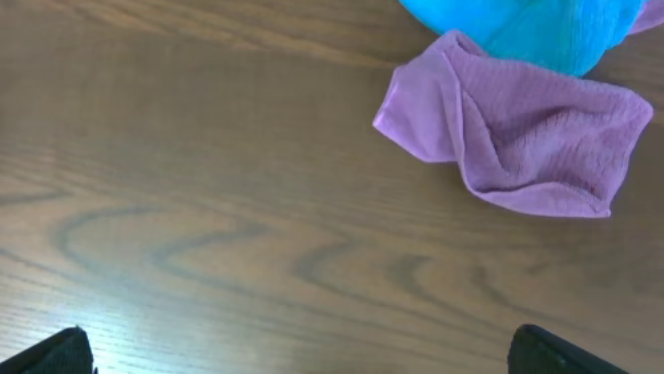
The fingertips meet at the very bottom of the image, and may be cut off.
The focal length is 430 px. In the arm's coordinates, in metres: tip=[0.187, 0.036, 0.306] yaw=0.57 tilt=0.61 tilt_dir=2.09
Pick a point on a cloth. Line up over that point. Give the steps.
Cloth: at (535, 129)
Spot straight below the gripper: (282, 300)
Gap right in the image ≈ 0.233 m
Gap up in the image ≈ 0.158 m
Image right, in the arm's axes = (cos(yaw), sin(yaw)) = (cos(0.57), sin(0.57)) = (0.842, 0.540)
Image up, in the arm's axes = (-sin(yaw), cos(yaw)) = (-0.540, 0.842)
Move = gap right × image right + gap up × image up = 0.233 × (0.842, 0.540) + 0.158 × (-0.540, 0.842) = (0.111, 0.259) m
Target = tip + move = (0.187, 0.036) + (0.111, 0.259) = (0.298, 0.295) m
Length of the move = √(0.111² + 0.259²) = 0.282 m
Already lined up (within 0.02 m)? 0.282 ≥ 0.02, so no
